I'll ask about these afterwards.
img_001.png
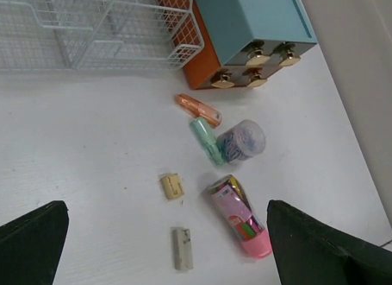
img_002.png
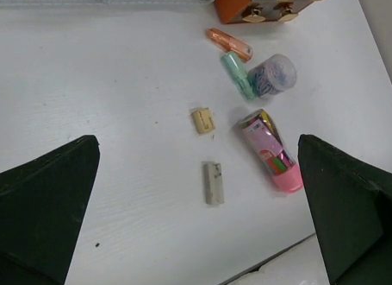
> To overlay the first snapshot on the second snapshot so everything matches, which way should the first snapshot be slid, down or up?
Up
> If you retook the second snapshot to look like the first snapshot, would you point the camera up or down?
Up
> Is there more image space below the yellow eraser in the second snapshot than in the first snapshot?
Yes
